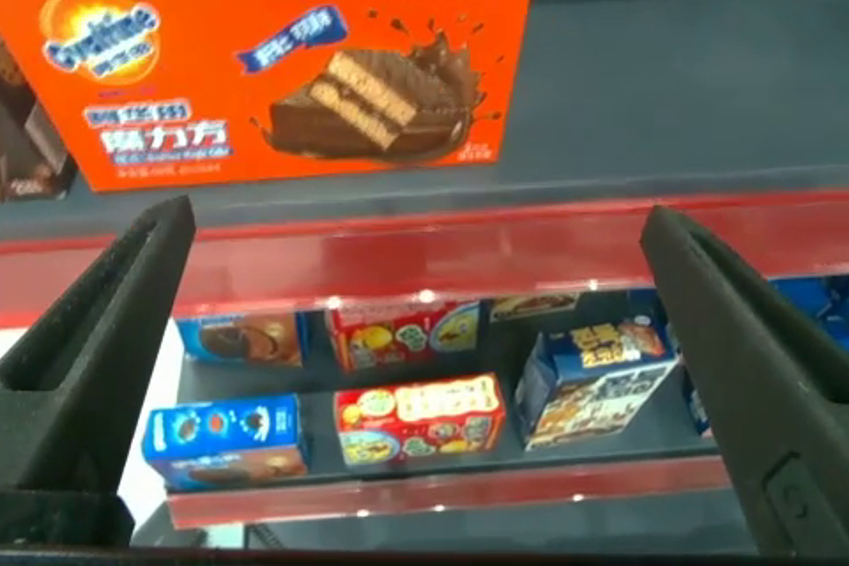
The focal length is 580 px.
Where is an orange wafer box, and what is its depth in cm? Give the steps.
Position in the image: (239, 53)
Endpoints: (18, 60), (517, 60)
Span in the image = 517 - 18 = 499 px
Real span ≈ 15.3 cm
Distance = focal length × real span / span in the image = 580 × 15.3 / 499 = 17.8 cm
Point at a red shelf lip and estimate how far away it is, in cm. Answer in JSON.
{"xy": [558, 485], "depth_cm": 52.0}
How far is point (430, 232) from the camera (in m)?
0.210
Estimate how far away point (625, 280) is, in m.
0.225
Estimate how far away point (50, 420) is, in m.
0.074
